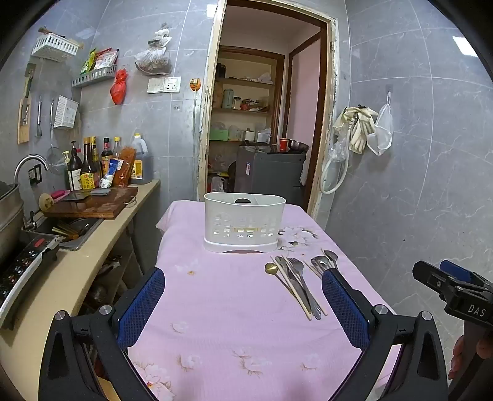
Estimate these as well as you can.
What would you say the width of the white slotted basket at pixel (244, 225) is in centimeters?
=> Maybe 17.9 cm.
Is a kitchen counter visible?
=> yep
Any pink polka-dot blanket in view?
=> nope
